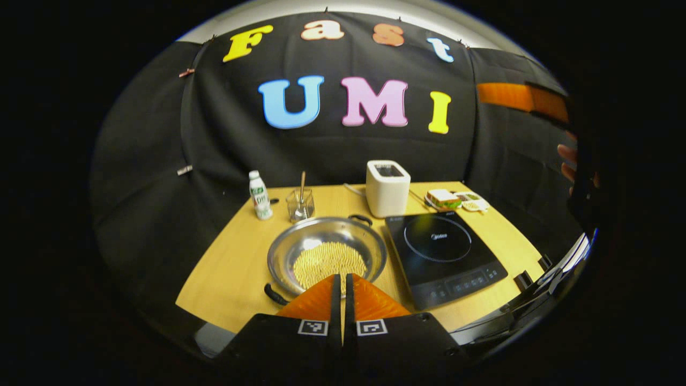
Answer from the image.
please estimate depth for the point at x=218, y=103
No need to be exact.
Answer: 60 cm
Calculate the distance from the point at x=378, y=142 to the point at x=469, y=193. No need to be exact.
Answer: 57 cm
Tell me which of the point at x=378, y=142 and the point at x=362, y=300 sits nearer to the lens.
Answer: the point at x=362, y=300
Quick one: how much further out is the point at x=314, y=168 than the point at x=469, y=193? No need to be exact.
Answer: 24 cm
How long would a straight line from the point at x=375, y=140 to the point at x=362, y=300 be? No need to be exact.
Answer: 92 cm
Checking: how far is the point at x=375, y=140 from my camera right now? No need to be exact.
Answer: 90 cm
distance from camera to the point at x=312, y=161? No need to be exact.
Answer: 92 cm
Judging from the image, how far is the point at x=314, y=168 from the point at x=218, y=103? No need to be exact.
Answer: 73 cm
